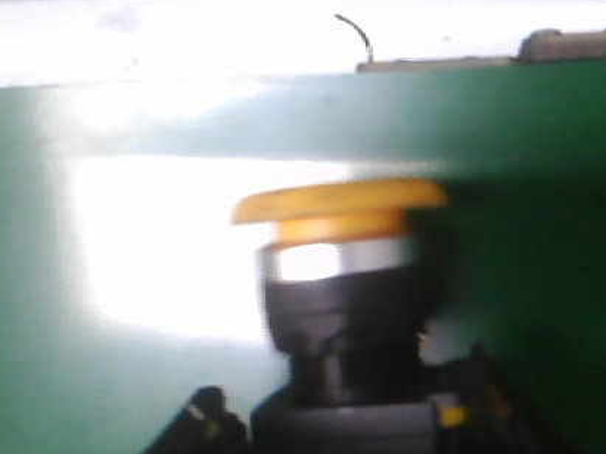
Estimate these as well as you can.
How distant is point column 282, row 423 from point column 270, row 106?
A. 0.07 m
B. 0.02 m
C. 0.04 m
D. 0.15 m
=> A. 0.07 m
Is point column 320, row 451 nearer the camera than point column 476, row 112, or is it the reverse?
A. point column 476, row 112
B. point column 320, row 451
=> B. point column 320, row 451
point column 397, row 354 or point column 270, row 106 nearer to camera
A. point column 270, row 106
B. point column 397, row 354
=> B. point column 397, row 354
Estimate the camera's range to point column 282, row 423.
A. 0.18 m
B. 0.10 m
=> B. 0.10 m
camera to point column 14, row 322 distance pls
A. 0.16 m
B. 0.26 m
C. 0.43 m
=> A. 0.16 m
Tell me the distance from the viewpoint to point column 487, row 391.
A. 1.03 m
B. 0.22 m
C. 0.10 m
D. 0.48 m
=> C. 0.10 m
